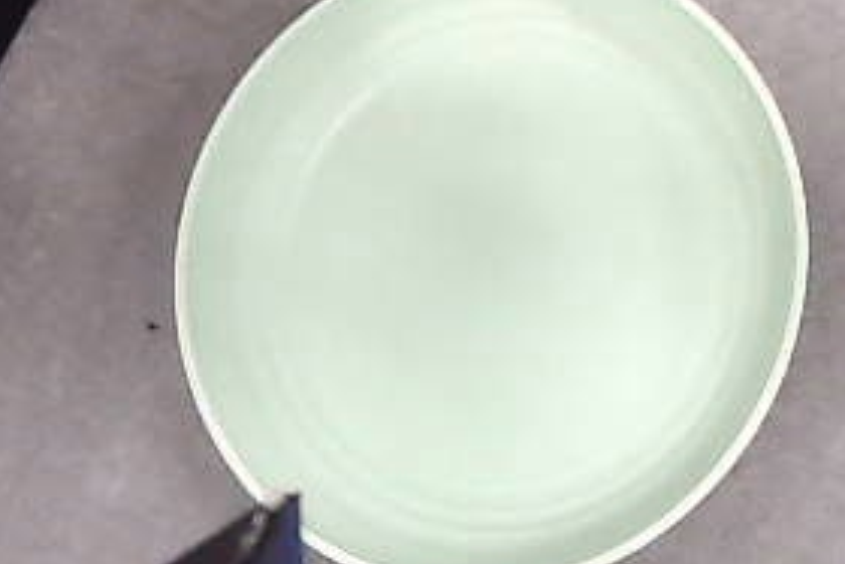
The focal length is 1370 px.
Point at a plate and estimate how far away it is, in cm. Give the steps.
Location: (493, 233)
Edges: (264, 58), (723, 472)
Size in the image = √((723 − 264)² + (472 − 58)²) = 618 px
Real size ≈ 19.6 cm
Distance from the camera = focal length × real size / size in the image = 1370 × 19.6 / 618 = 43.4 cm
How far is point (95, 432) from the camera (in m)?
0.46
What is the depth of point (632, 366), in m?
0.42
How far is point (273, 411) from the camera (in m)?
0.43
